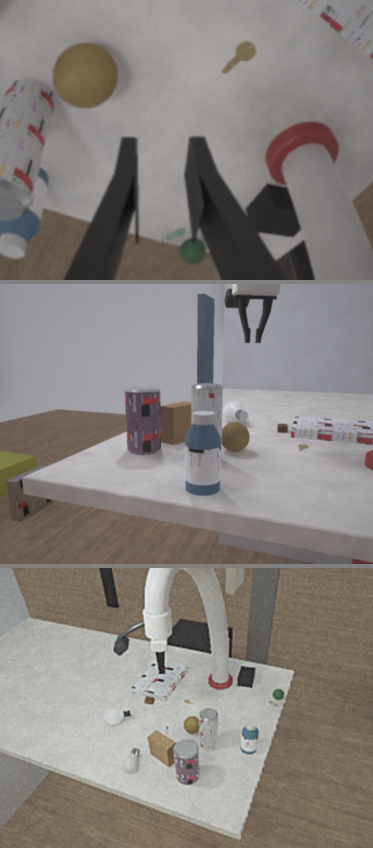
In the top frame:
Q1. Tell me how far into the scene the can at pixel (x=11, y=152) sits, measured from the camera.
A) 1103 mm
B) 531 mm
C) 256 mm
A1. C) 256 mm

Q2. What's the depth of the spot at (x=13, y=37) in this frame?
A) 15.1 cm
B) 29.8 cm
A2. B) 29.8 cm

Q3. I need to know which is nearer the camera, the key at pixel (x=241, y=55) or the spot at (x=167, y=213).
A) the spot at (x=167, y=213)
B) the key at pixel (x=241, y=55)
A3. B) the key at pixel (x=241, y=55)

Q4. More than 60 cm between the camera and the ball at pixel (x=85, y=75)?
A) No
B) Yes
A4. A) No

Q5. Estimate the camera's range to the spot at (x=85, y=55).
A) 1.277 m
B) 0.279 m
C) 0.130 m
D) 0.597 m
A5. B) 0.279 m

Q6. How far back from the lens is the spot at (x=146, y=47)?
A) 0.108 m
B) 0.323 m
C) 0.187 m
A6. B) 0.323 m

